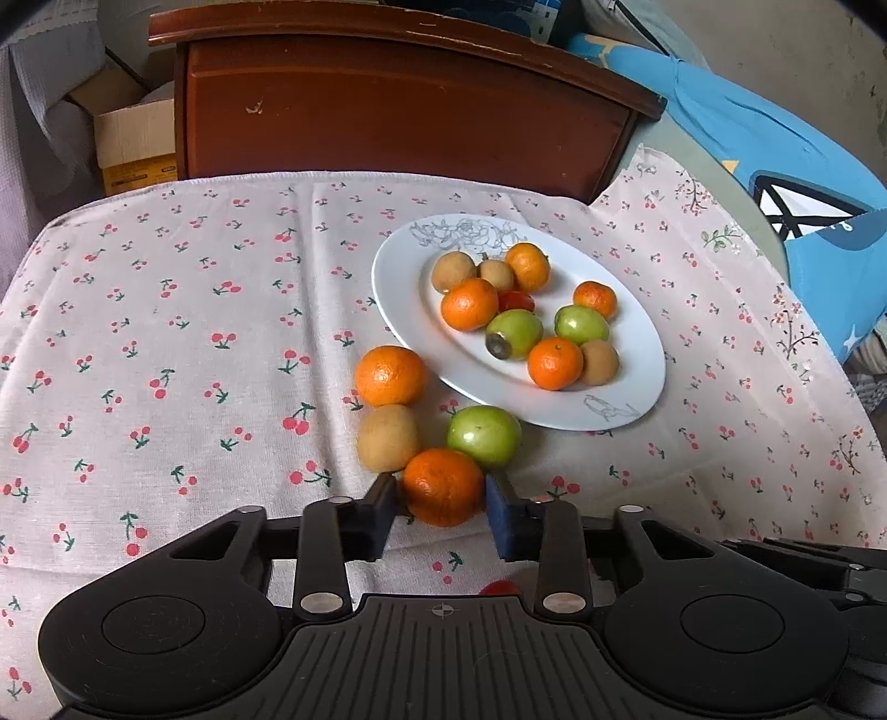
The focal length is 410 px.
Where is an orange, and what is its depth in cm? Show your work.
Pixel: (442, 486)
Opposite edges: (442, 448), (442, 526)
Size in pixels = 526 - 448 = 78 px
Real size: about 2.9 cm
Depth = focal length * real size / size in pixels = 410 * 2.9 / 78 = 15.2 cm
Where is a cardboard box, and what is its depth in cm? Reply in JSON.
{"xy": [133, 138], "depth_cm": 30.4}
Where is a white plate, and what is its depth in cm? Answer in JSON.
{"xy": [408, 301], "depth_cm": 23.2}
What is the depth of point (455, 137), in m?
0.335
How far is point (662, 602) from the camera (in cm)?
5.6
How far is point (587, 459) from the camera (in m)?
0.203
